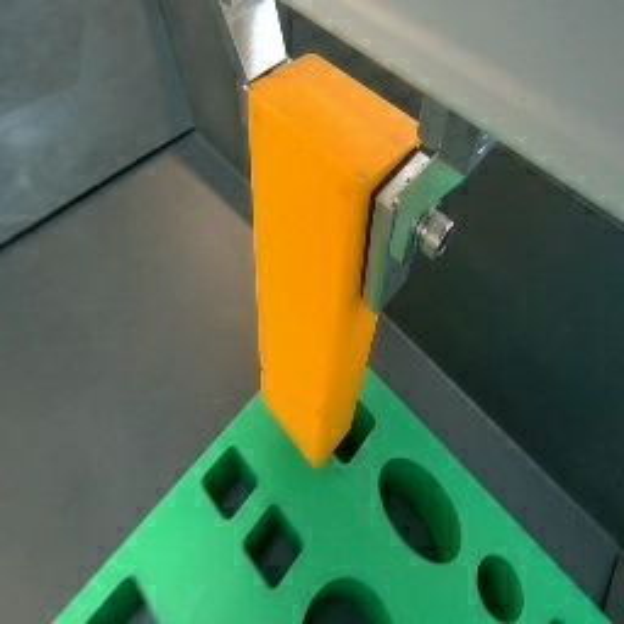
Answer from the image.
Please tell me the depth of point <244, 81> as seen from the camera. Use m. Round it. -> It's 0.12m away.
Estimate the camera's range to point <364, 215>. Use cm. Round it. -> 12cm.
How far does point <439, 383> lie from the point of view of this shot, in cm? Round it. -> I'd say 33cm.
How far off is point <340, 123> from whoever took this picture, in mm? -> 118mm from the camera.
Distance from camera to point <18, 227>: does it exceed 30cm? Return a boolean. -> True
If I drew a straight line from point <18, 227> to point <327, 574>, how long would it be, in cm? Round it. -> Roughly 39cm.
